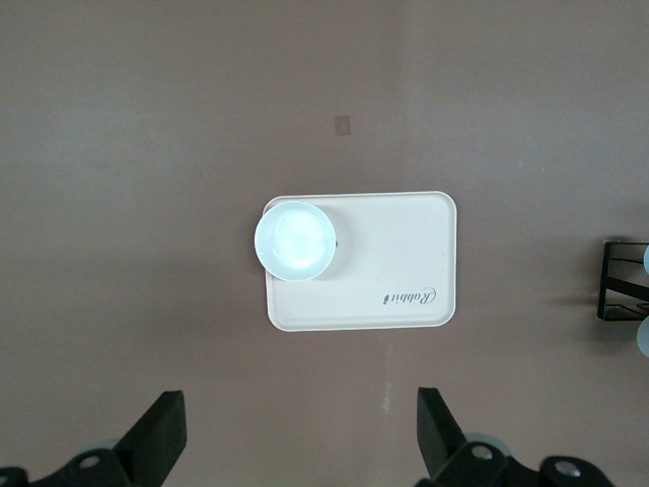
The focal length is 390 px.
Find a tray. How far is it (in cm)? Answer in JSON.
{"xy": [406, 259], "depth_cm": 63.4}
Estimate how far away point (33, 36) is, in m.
0.586
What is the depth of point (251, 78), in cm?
59.6
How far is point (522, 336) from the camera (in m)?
0.654
